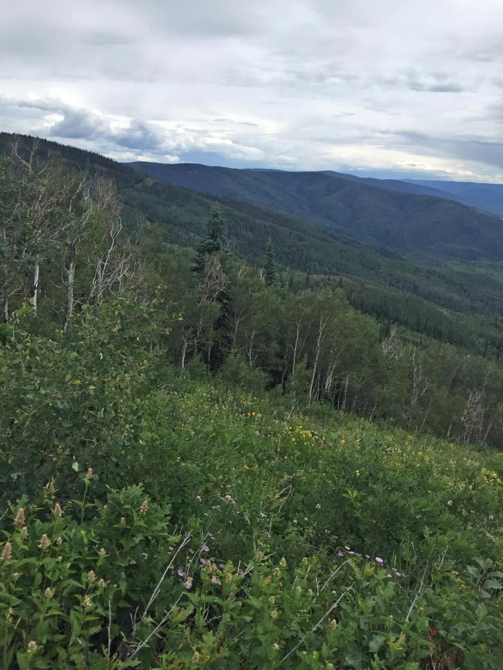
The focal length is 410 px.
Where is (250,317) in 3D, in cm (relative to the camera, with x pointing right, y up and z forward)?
(-5, 161, 3616)

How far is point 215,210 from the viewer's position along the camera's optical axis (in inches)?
1369

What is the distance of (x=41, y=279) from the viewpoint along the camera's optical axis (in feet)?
104

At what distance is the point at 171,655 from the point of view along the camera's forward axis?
233 cm

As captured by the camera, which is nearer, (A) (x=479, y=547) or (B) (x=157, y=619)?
(B) (x=157, y=619)

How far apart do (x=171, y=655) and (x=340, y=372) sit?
46.0 m

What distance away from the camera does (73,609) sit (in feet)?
8.18

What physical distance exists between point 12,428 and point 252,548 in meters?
2.42

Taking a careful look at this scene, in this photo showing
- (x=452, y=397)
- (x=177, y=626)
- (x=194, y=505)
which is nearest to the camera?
(x=177, y=626)

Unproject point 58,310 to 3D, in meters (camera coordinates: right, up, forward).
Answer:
(-11.11, 1.39, 23.30)

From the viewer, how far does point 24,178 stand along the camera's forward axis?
1919cm

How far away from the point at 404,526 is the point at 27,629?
3.80m

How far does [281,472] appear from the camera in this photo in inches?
265

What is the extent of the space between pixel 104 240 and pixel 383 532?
25.9 m

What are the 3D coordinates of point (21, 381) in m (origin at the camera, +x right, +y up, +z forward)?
(-2.11, -0.43, 3.72)

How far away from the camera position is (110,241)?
3103cm

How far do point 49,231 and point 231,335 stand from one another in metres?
18.9

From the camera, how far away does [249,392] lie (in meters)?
18.0

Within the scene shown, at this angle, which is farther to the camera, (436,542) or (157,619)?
(436,542)

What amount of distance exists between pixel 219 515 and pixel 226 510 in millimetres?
125

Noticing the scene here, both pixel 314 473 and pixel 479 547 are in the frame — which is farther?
pixel 314 473

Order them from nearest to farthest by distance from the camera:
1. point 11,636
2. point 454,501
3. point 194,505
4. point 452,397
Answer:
1. point 11,636
2. point 194,505
3. point 454,501
4. point 452,397

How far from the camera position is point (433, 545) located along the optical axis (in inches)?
157
